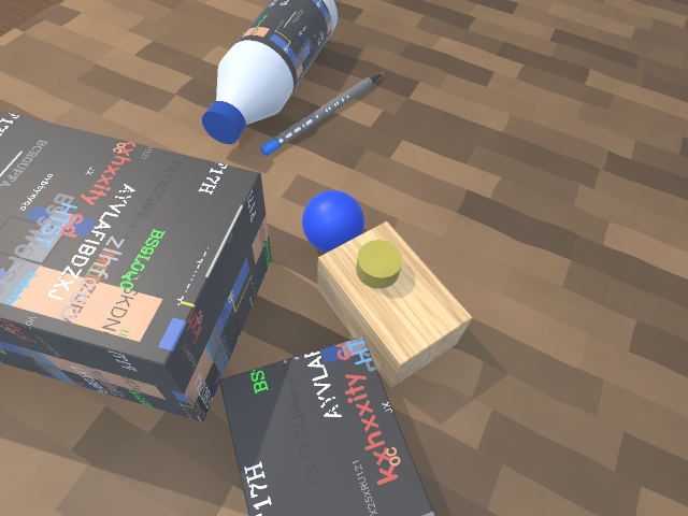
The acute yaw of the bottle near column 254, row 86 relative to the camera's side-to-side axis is 70 degrees.
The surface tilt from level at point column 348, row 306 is 89 degrees.
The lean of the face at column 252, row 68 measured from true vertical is 60 degrees.
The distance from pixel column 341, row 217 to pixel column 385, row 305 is 7 cm.
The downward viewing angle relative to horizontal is 57 degrees.
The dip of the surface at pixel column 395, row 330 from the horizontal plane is 0 degrees.
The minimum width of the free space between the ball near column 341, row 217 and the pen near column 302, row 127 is 8 cm.
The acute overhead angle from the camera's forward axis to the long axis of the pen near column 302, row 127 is 39 degrees.
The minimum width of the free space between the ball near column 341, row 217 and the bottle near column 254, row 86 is 8 cm.
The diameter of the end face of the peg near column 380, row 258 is 3 cm.
